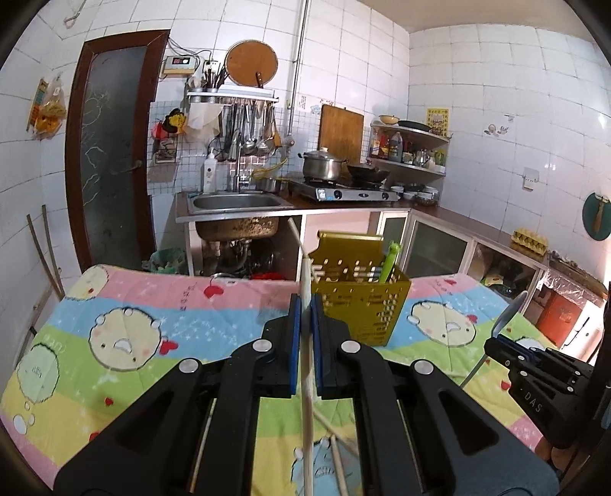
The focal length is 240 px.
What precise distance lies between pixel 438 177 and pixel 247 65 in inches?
72.79

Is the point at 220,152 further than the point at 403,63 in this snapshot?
No

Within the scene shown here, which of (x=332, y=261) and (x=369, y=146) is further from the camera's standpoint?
(x=369, y=146)

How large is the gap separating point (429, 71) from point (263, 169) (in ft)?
6.518

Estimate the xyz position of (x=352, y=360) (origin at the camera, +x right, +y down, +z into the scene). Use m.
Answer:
(0.016, 0.040, 0.073)

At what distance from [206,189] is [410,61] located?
2.443 m

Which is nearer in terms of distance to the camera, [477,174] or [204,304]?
[204,304]

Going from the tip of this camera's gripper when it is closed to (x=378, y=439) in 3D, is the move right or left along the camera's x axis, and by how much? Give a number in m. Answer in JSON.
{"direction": "right", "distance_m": 0.018}

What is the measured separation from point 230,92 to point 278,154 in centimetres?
54.8

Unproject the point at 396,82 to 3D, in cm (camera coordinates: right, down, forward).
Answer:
(90.9, -161.3, 183.6)

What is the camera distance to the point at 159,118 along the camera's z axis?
107.5 centimetres

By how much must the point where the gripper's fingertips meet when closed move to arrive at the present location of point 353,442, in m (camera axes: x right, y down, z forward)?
(0.054, 0.190, 0.060)

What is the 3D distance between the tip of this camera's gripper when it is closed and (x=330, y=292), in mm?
171

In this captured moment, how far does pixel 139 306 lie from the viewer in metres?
0.343

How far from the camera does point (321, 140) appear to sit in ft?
5.466

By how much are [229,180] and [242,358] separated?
59.19 inches

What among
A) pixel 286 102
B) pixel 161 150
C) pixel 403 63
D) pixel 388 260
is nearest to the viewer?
pixel 388 260

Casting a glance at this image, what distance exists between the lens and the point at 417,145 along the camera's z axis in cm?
185.3

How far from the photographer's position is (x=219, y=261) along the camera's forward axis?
1493 mm

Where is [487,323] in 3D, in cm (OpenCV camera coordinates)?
(39.2, 17.4, 37.6)

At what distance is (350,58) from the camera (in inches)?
59.83

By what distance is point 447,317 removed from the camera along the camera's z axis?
407 millimetres

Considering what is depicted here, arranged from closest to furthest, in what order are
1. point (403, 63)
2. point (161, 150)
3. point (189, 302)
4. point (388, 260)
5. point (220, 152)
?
point (388, 260), point (189, 302), point (161, 150), point (220, 152), point (403, 63)

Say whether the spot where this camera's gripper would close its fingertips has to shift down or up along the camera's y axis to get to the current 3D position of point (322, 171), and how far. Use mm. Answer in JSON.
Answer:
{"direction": "up", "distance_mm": 461}

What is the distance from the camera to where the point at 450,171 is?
1771 mm

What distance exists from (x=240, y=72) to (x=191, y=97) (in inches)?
14.86

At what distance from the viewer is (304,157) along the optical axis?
1.372m
